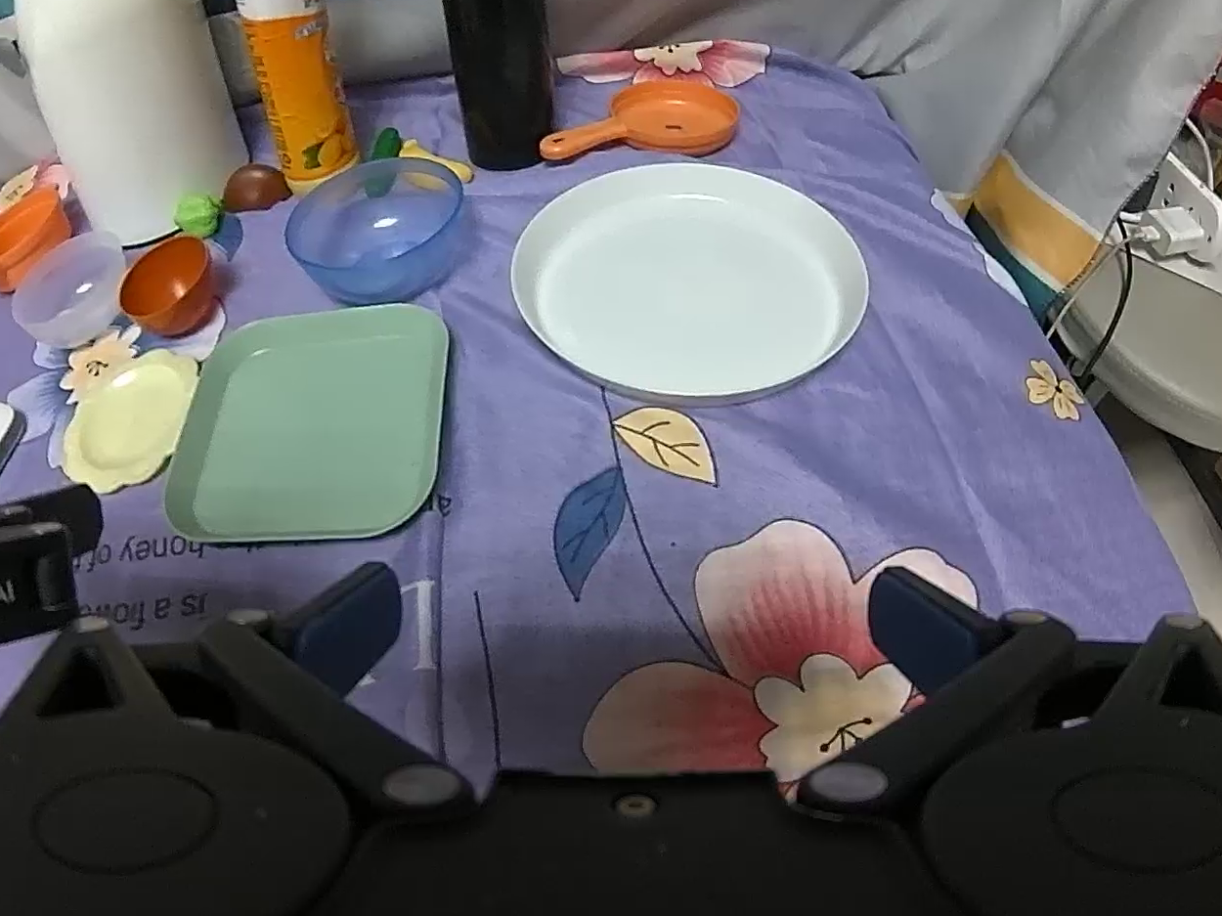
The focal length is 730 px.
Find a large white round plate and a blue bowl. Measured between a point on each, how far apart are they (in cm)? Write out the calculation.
Large white round plate: at (689, 280), depth ≈ 39.2 cm
Blue bowl: at (373, 231), depth ≈ 43.0 cm
Gap in the image plane ≈ 19.9 cm
Depth gap = 43.0 − 39.2 = 3.8 cm
Total distance = √(gap in the image plane² + depth gap²) = √(19.9² + 3.8²) = 20.3 cm
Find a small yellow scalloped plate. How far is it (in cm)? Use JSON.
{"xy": [129, 421], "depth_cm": 33.2}
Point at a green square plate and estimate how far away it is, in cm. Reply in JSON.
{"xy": [318, 426], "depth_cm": 33.2}
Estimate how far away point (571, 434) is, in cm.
32.6
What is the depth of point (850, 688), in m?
0.248
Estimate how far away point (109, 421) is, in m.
0.330
